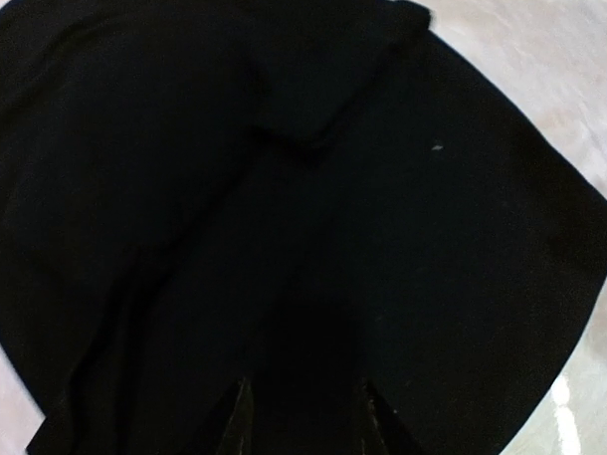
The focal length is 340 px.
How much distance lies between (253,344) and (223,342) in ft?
0.04

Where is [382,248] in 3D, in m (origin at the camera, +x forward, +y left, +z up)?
(0.144, -0.034, -0.009)

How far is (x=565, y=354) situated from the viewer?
0.13 m

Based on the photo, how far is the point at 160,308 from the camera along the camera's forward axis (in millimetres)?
136

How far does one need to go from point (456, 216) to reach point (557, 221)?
0.215ft

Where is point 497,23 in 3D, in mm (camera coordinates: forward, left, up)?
(178, -134, 140)

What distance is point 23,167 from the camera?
0.457 feet

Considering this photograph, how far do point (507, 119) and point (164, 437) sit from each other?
235 millimetres

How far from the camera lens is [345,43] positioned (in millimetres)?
164

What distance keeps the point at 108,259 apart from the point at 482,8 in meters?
0.28

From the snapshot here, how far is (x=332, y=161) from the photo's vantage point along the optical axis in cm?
15.0

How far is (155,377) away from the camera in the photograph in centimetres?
13.0

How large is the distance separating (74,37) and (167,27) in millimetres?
70

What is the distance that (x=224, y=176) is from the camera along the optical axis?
5.81 inches

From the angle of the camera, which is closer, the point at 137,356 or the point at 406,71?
the point at 137,356

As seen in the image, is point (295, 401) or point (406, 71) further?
point (406, 71)

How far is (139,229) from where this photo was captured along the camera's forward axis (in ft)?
0.46

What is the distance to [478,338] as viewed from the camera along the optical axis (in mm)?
136

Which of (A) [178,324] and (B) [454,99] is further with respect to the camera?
(B) [454,99]

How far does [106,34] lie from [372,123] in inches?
6.77

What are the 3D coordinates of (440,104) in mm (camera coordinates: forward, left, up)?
(158, -71, 64)
